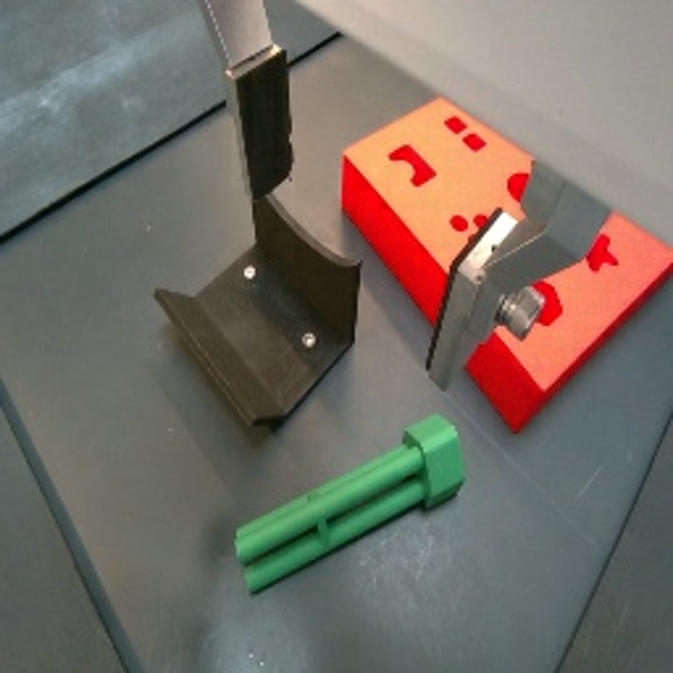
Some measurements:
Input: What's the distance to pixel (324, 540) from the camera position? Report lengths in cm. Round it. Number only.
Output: 26
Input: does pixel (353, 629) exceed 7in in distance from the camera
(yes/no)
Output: Yes
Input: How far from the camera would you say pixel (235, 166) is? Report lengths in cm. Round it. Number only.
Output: 44
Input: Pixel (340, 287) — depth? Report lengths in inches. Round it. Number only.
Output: 12
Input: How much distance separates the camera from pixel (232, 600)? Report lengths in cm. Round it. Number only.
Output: 26
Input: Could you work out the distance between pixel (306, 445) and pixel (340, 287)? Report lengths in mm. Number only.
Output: 91
